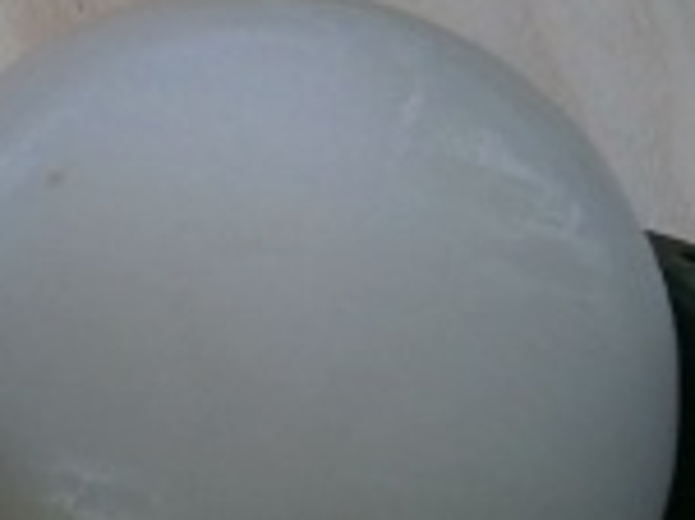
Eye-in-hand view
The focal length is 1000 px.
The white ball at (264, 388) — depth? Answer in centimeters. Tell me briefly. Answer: The white ball at (264, 388) appears at a camera distance of 7.3 centimeters.
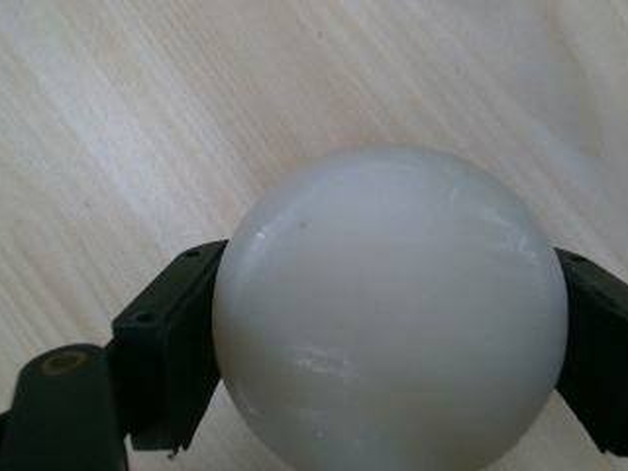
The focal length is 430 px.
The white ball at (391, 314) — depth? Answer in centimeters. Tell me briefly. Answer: The white ball at (391, 314) appears at a camera distance of 7.0 centimeters.
